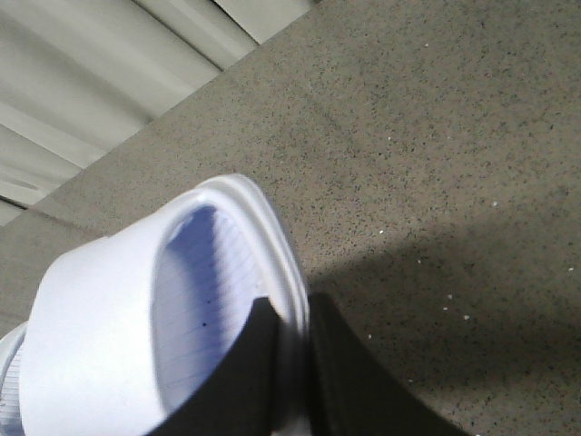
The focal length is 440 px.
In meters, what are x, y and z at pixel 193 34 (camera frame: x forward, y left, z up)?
(0.622, 0.139, 0.242)

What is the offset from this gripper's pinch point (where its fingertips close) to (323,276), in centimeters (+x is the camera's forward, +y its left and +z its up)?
(26.6, -2.5, -2.7)

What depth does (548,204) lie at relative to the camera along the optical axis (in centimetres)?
29.1

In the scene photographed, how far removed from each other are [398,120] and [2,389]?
34.4 centimetres

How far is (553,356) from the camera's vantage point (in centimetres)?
25.5

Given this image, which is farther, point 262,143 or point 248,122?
point 248,122

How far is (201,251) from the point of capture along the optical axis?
0.505ft

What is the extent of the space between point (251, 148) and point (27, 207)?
0.70m

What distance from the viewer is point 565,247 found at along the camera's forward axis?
0.28 meters

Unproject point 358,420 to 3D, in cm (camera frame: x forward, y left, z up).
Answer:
(6.4, -0.9, -3.0)

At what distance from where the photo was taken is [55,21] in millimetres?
606

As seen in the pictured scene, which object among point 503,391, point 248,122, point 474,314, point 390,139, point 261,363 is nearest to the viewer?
point 261,363

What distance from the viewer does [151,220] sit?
0.15m

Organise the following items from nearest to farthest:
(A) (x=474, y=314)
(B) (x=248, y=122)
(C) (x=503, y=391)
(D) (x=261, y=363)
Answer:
(D) (x=261, y=363) → (C) (x=503, y=391) → (A) (x=474, y=314) → (B) (x=248, y=122)

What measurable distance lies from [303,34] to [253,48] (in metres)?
0.10

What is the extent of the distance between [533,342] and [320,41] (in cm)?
40.3

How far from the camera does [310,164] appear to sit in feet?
1.49

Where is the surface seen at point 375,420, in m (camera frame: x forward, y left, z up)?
(0.063, -0.012, -0.030)

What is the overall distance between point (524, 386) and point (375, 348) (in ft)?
0.33

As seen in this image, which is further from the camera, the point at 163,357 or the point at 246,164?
the point at 246,164

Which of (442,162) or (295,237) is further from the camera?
(295,237)

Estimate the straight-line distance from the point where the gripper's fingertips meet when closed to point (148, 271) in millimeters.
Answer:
49

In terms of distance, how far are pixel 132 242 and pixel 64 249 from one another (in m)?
0.70

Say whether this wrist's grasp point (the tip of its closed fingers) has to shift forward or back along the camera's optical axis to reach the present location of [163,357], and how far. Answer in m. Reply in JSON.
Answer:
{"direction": "forward", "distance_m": 0.019}

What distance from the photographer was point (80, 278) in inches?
5.90

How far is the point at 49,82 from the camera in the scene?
68.4 centimetres

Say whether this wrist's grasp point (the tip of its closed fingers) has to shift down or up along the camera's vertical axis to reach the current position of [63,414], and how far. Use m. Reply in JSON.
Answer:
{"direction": "down", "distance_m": 0.029}
